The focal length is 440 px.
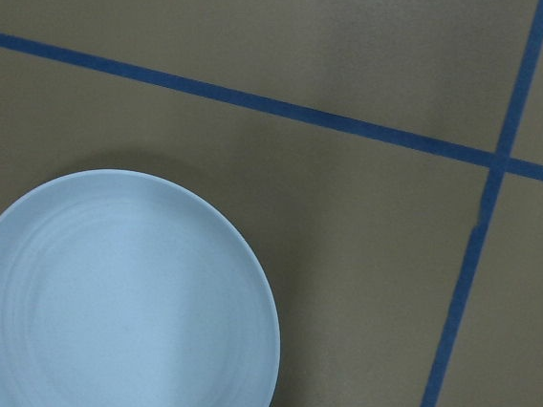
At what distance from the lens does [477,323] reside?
0.298m

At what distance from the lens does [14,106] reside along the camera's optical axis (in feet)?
1.081

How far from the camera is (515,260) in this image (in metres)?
0.294

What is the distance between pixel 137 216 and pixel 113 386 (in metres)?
0.128

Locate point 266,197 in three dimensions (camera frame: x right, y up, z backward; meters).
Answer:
(-0.004, 0.004, -0.312)

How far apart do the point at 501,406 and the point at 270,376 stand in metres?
0.160

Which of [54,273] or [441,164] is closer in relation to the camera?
[441,164]

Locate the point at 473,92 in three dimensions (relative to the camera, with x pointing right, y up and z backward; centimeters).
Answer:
(13.5, 7.4, -29.3)

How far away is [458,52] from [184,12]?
0.622ft

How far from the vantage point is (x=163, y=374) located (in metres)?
0.320

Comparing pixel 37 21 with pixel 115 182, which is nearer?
pixel 115 182

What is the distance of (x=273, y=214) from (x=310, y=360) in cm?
10.8

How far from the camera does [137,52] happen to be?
31.8 cm

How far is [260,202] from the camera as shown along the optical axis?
313 millimetres

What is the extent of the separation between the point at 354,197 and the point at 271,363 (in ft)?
0.410

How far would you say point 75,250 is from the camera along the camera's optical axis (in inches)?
12.62

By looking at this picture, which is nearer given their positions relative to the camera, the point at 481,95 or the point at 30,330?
the point at 481,95

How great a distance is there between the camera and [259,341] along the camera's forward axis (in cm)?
29.9

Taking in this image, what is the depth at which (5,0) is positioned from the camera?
327mm

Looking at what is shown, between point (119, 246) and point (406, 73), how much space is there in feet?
0.765

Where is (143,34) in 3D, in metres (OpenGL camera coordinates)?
(-0.091, 0.120, -0.317)
